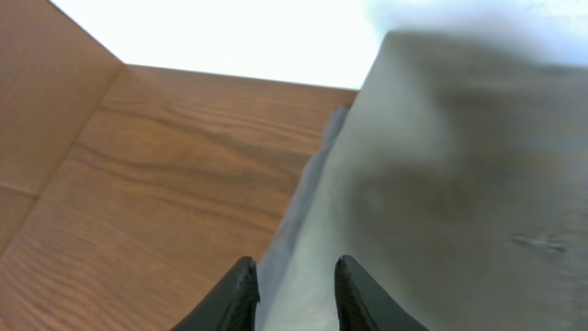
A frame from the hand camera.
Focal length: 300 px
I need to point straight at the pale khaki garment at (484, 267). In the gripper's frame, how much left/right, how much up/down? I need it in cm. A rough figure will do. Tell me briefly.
The gripper should go 10 cm right and 4 cm down.
